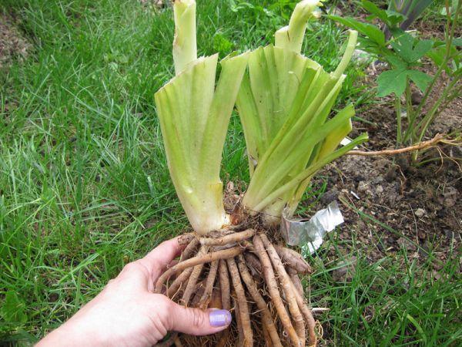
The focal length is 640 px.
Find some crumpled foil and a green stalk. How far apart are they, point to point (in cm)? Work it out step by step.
Crumpled foil: at (311, 227), depth ≈ 62.7 cm
Green stalk: at (309, 172), depth ≈ 61.4 cm
Offset in the image plane ≈ 5.4 cm
Depth offset = 62.7 - 61.4 = 1.3 cm
Distance = sqrt(offset in the image plane^2 + depth offset^2) = sqrt(5.4^2 + 1.3^2) = 5.6 cm
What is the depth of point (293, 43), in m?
0.61
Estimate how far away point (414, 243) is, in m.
0.78
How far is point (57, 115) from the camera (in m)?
0.89
